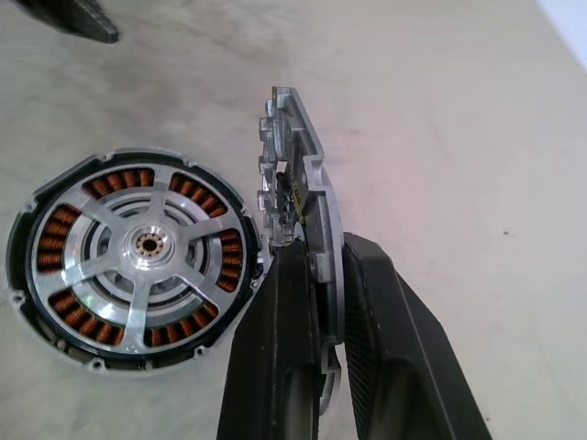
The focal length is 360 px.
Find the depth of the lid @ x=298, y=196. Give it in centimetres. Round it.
10 cm.
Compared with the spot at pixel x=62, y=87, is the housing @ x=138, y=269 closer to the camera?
Yes.
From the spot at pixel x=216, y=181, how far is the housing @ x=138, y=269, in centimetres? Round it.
5 cm.
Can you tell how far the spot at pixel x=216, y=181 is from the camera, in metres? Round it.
0.17 m.
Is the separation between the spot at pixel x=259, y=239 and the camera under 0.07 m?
No.
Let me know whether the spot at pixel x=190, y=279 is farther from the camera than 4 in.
Yes.
